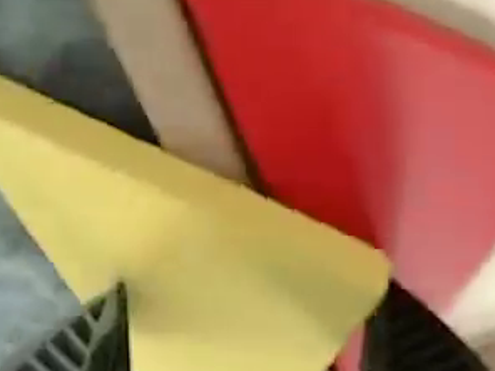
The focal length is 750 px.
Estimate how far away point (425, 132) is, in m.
0.11
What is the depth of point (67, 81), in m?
0.11
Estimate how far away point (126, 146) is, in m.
0.10
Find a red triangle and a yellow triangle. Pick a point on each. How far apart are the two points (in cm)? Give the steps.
Red triangle: at (382, 124), depth ≈ 10.7 cm
Yellow triangle: at (179, 259), depth ≈ 11.1 cm
Gap in the image plane ≈ 3.5 cm
Depth gap = 11.1 - 10.7 = 0.4 cm
Total distance = √(gap in the image plane² + depth gap²) = √(3.5² + 0.4²) = 3.5 cm
